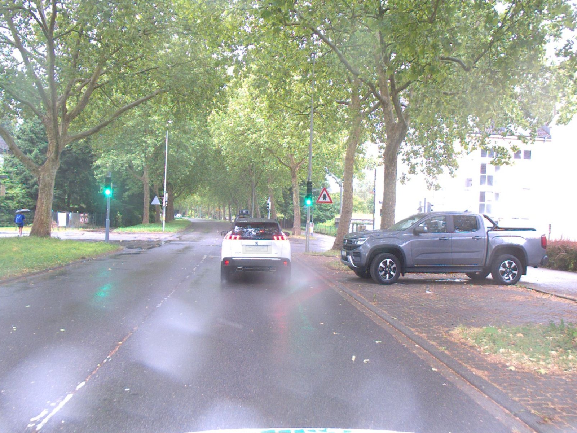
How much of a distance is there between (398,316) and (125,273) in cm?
837

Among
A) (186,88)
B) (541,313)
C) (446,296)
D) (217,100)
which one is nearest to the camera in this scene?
(541,313)

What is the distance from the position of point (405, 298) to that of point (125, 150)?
47.2 metres

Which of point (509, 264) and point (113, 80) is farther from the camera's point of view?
point (113, 80)

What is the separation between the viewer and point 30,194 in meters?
55.6

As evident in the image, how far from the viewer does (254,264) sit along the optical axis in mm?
13728

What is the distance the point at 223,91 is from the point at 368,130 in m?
8.60

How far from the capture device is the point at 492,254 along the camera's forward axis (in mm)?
15042

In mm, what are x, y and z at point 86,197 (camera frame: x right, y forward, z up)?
(-24398, 69898, 2237)

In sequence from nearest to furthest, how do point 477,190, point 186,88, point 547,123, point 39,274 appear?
point 39,274, point 547,123, point 186,88, point 477,190

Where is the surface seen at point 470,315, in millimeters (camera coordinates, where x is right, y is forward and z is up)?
(3014, 9710, -1562)

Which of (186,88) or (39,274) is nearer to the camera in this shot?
(39,274)

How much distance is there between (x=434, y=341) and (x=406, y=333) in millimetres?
665

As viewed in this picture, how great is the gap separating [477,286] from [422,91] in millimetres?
6292

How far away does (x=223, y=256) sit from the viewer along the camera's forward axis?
13835mm

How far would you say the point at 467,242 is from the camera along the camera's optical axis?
49.3 feet

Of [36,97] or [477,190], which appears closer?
[36,97]

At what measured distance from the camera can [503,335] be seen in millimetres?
7584

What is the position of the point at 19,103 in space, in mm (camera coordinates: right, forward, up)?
(-15513, 33229, 6206)

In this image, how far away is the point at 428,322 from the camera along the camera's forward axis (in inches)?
355

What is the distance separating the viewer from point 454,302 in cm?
1139

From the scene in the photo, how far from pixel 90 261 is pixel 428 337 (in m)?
14.9

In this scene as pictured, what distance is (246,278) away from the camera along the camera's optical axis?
1403 cm
